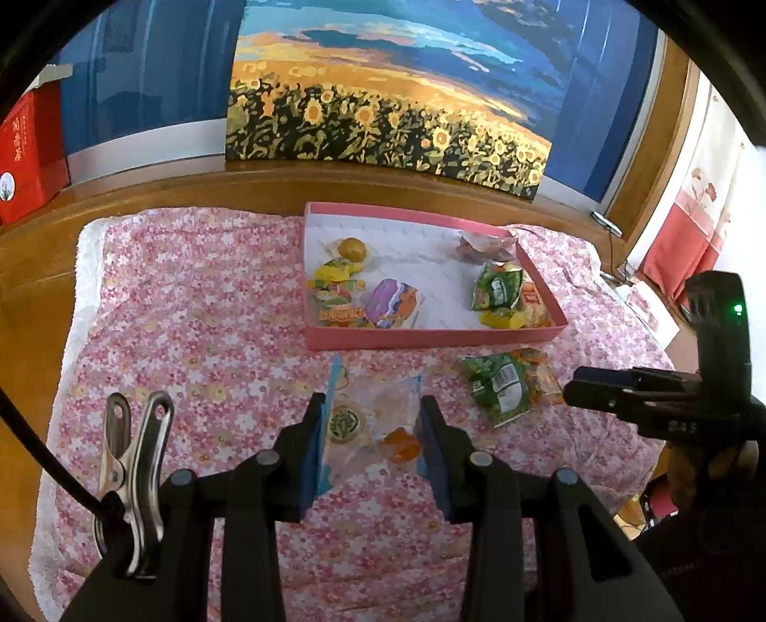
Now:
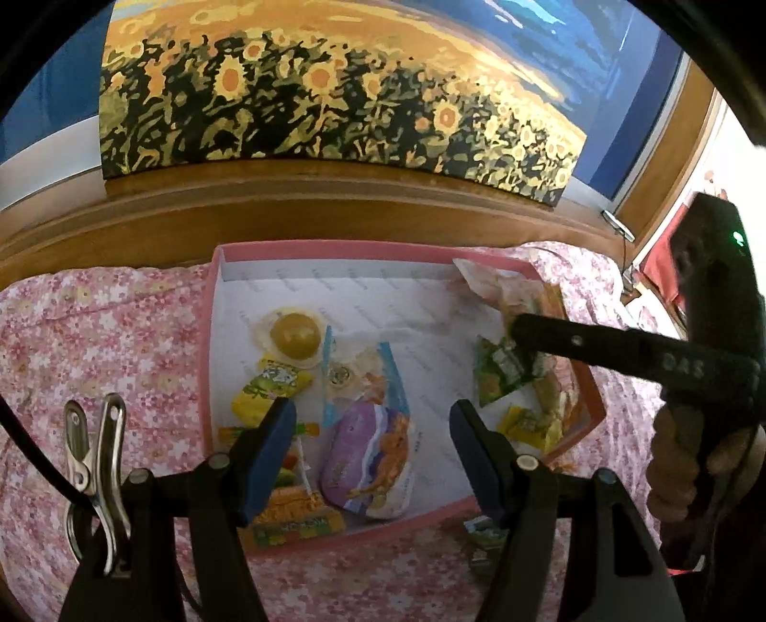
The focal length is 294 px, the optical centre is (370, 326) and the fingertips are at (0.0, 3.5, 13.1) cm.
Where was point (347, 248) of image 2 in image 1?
[383, 212]
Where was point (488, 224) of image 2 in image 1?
[477, 207]
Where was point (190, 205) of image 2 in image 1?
[291, 180]
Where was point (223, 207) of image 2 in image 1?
[307, 183]
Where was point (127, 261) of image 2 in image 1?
[243, 208]
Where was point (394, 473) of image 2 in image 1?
[407, 312]
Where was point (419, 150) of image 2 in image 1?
[424, 159]
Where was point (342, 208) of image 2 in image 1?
[379, 191]
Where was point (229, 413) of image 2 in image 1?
[315, 275]
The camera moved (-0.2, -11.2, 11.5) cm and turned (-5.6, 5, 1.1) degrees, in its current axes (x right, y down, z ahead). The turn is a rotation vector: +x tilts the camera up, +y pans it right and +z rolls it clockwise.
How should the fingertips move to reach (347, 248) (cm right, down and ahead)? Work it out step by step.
Match in image 1: (383, 212)
Lens distortion: too large to triangulate
Depth by eye: about 19.6 cm
Right of the camera = (x - centre x) * depth / focal length = (347 - 370) * 19.6 / 294 = -1.5 cm
Down from the camera = (y - centre y) * depth / focal length = (248 - 326) * 19.6 / 294 = -5.2 cm
Offset = (right, down, depth) - fingertips = (-1.5, -5.2, 19.6) - (0.0, 3.5, 13.1) = (-1.5, -8.7, 6.5) cm
Between the fingers? no
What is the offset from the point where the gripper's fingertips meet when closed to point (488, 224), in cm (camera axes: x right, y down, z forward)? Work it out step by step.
Match in image 1: (477, 207)
Lens distortion: too large to triangulate
Depth by eye: about 26.0 cm
Right of the camera: about 11.6 cm
Down from the camera: about -10.1 cm
Offset = (right, down, depth) - fingertips = (11.6, -10.1, 26.0) - (0.0, 3.5, 13.1) = (11.6, -13.6, 12.9) cm
Between the fingers? no
